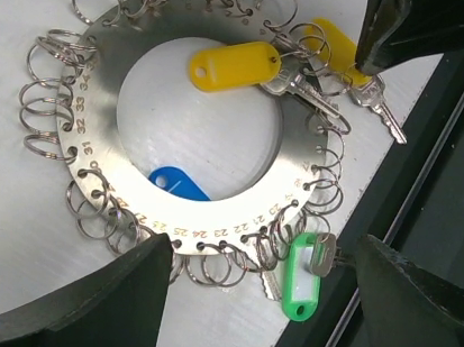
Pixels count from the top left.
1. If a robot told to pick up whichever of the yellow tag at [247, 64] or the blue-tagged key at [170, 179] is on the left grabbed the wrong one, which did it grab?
the yellow tag
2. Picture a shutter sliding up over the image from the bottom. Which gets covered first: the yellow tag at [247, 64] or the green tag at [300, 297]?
the green tag
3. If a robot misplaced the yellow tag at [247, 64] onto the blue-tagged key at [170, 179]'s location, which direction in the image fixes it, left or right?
right
